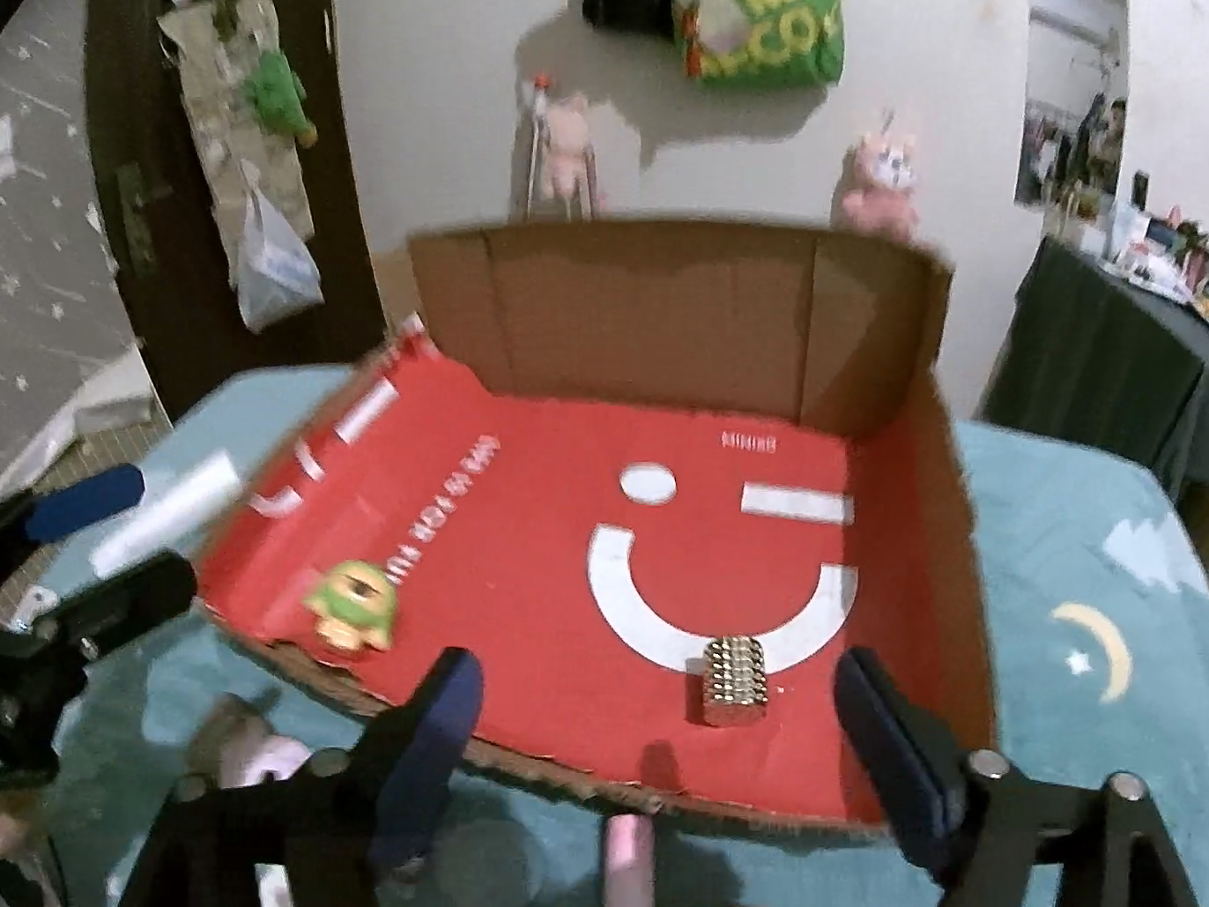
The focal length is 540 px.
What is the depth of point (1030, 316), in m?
1.018
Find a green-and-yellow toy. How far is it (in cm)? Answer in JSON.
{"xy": [353, 600], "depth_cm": 21.8}
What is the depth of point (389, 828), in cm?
6.0
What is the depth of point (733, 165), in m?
1.035
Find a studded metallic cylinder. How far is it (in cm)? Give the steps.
Pixel: (735, 680)
Endpoints: (703, 681), (766, 681)
Apparent span = 766 - 703 = 63 px
Physical span: about 2.4 cm
Distance = focal length * physical span / apparent span = 540 * 2.4 / 63 = 20.6 cm
